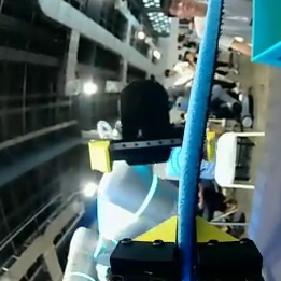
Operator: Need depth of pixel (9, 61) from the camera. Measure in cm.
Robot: Around 405.6 centimetres.
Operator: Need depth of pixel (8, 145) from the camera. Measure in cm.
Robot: Around 428.1 centimetres.
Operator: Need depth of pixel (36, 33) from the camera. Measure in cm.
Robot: Around 444.3 centimetres.
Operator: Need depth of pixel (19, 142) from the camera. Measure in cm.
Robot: Around 456.5 centimetres.
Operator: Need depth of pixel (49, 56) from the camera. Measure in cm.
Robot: Around 504.3 centimetres.
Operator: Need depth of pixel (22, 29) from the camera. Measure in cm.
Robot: Around 399.3 centimetres.
